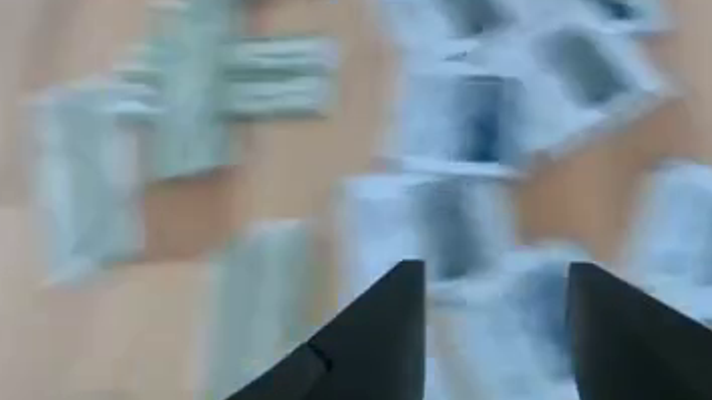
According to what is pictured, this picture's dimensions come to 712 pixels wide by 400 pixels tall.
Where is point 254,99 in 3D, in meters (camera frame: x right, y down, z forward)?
(-0.040, -0.040, 0.267)

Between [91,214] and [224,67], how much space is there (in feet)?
0.251

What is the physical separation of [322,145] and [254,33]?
6.6cm

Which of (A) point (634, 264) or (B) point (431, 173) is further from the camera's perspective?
(B) point (431, 173)

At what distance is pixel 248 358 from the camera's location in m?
0.223

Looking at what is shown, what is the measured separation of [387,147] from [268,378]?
0.182 m

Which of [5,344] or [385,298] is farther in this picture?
[5,344]

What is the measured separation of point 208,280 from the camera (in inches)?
9.39

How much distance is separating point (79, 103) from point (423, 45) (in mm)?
145

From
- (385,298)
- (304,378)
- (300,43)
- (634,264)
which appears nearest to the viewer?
(304,378)

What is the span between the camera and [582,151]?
0.753 feet

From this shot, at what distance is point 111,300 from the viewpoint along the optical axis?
9.57 inches

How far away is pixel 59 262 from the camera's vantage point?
0.254 metres

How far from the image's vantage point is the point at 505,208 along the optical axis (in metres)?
0.226

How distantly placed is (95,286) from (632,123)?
203 mm

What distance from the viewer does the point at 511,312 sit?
210 millimetres

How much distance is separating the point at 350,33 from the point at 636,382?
8.66 inches

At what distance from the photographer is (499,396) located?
0.656 ft

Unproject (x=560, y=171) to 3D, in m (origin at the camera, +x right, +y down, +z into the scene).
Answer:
(0.073, -0.010, 0.228)

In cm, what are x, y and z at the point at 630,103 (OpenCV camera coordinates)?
(10.3, -3.6, 23.3)

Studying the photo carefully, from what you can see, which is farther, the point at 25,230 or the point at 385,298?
the point at 25,230

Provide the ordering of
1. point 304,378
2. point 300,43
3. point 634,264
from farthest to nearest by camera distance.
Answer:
point 300,43, point 634,264, point 304,378

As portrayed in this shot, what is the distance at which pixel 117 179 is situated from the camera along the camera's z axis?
0.264 meters
